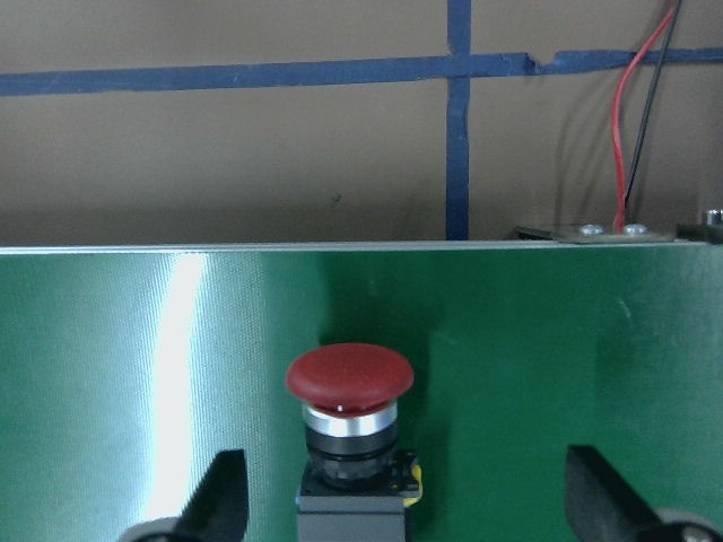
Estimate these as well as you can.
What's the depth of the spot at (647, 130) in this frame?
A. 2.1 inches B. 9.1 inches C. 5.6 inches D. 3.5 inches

B. 9.1 inches

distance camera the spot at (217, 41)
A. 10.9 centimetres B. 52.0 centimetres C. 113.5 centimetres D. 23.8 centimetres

D. 23.8 centimetres

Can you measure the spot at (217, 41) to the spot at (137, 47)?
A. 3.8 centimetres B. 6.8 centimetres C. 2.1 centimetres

A. 3.8 centimetres

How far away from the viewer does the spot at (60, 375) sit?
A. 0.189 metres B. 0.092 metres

A. 0.189 metres

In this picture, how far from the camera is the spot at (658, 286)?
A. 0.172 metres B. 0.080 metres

A. 0.172 metres

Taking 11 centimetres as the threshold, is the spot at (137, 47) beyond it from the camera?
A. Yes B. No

A. Yes

